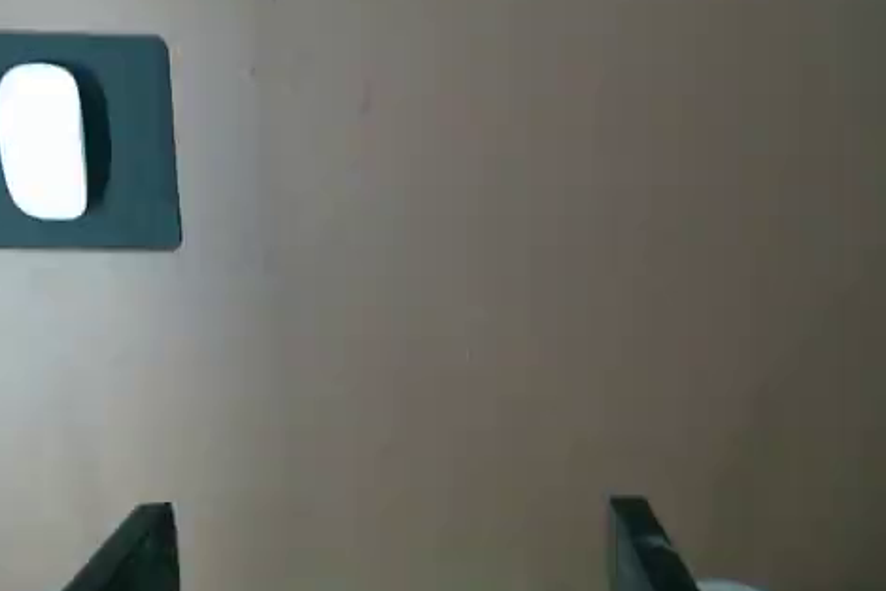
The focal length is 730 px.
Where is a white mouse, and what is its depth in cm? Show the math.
Position in the image: (40, 118)
Edges: (34, 62), (48, 219)
Apparent size = √((48 − 34)² + (219 − 62)²) = 158 px
Real size ≈ 11.4 cm
Depth = focal length × real size / apparent size = 730 × 11.4 / 158 = 52.7 cm
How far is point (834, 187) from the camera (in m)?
0.582
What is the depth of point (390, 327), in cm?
59.9
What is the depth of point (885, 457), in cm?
65.2
